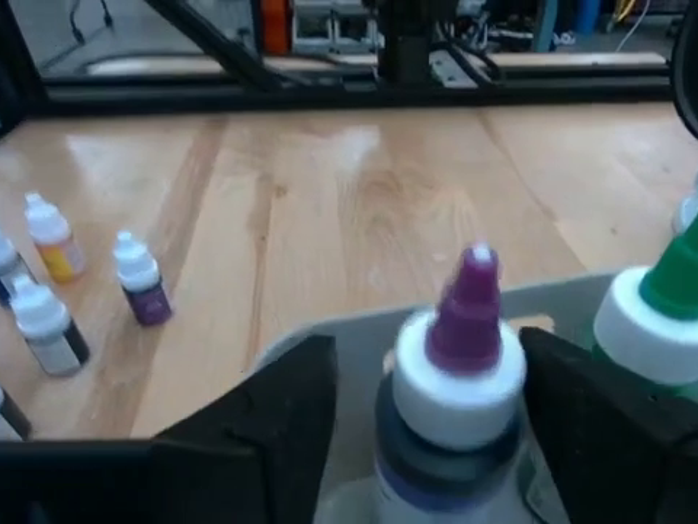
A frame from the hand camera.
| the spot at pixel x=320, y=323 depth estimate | 130 mm. |
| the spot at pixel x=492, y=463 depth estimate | 88 mm. |
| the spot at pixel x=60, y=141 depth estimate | 418 mm. |
